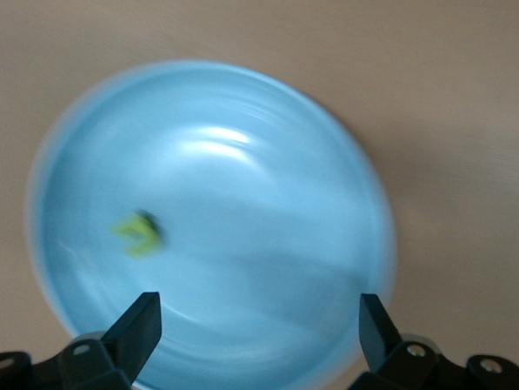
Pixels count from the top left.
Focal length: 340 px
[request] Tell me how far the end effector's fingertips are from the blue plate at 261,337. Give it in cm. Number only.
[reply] 5.7
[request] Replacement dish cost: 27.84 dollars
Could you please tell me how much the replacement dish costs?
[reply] The replacement dish costs 27.84 dollars.
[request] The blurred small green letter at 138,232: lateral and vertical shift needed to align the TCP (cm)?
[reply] left 7.5, up 3.0
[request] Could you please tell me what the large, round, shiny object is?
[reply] It is a light blue plate or shallow bowl.
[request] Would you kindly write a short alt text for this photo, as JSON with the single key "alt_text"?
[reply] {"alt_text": "Blurry view of a small green object in a light blue dish, with two black gripper fingers at the bottom"}
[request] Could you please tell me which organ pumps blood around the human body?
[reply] The heart pumps blood around the human body.
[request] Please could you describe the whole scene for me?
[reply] A shiny light blue dish sits on a plain brownish surface, with a small yellow-green piece lying in it. Two black gripper fingers reach in from the bottom corners. The picture is rather blurry.
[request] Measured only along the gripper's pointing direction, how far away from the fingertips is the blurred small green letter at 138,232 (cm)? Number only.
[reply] 4.1
